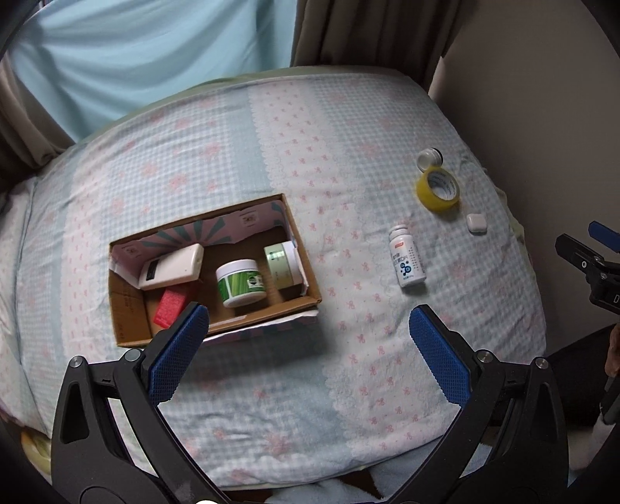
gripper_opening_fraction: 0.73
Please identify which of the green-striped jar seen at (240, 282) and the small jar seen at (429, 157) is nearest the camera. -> the green-striped jar
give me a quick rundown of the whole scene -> A wrist or gripper camera looks down at a surface covered with a pastel patterned cloth, with two blue-padded gripper fingers at the bottom. An open box on the left holds a few containers, a white item and a red item. On the right are a white bottle, a roll of yellow tape, a small white case and another small container, with part of another gripper at the edge.
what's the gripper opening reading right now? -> The gripper opening fraction reads 0.73.
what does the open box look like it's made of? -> Brown cardboard
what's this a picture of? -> A gripper's view of a cloth-covered surface with an open box of containers and several loose items beside it.
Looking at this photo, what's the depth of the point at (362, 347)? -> about 359 millimeters
